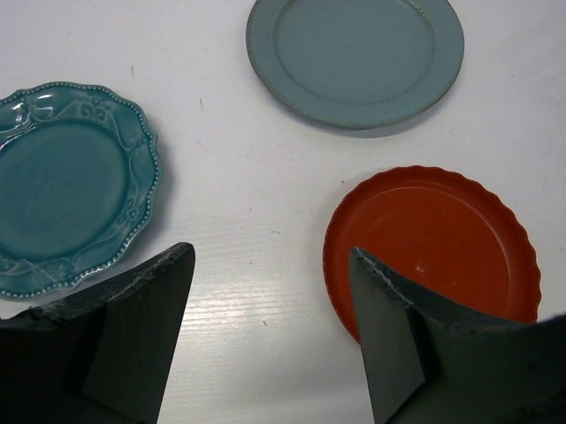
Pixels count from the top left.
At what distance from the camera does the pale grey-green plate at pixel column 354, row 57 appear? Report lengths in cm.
35.2 centimeters
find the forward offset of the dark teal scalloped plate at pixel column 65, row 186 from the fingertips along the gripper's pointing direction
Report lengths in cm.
13.3 centimeters
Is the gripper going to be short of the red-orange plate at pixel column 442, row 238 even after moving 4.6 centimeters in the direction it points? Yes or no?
yes
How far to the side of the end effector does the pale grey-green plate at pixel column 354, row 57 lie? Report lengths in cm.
right by 7.6 centimeters
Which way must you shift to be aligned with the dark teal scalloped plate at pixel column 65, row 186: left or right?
left
